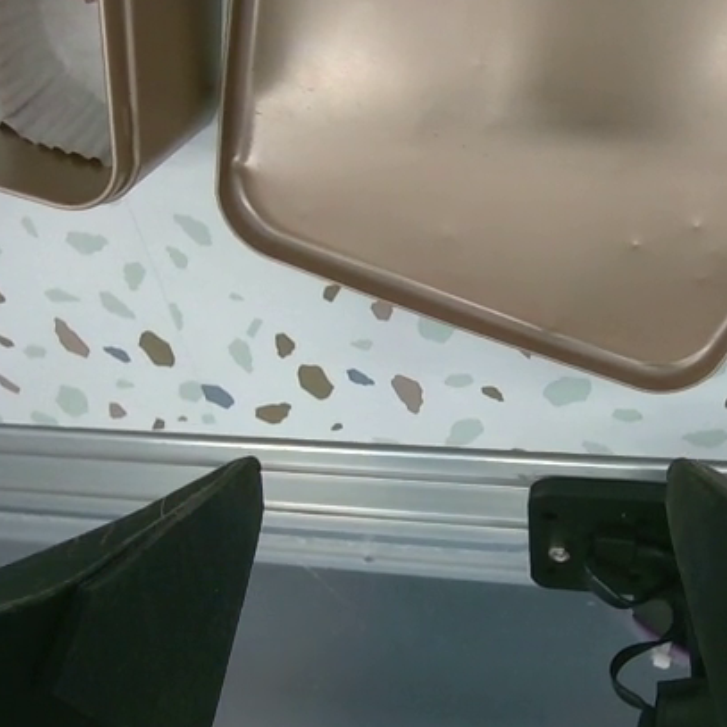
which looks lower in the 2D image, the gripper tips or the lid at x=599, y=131 the gripper tips
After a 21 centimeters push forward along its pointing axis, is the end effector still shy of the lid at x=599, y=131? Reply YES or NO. NO
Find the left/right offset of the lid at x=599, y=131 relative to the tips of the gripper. 0.041 meters to the right
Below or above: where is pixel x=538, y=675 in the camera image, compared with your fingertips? below
